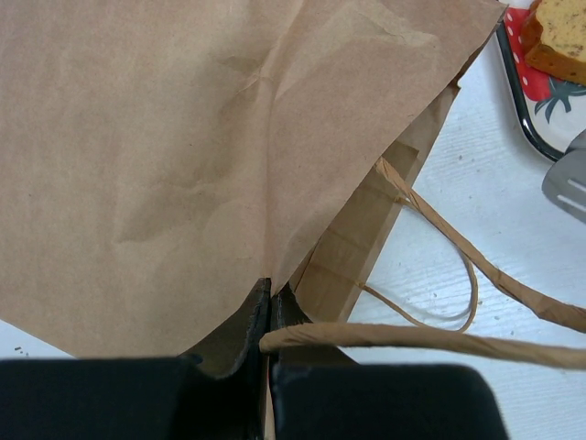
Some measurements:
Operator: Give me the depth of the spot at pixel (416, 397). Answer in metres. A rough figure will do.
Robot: Approximately 0.03 m
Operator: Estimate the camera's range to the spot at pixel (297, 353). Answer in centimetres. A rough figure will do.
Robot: Approximately 8 cm
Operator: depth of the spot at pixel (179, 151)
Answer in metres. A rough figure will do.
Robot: Approximately 0.27 m
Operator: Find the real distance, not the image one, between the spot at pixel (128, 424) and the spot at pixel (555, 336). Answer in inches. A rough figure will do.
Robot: Approximately 12 in
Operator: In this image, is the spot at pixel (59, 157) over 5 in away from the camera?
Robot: Yep
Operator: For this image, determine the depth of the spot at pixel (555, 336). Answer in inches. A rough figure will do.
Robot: Approximately 10 in
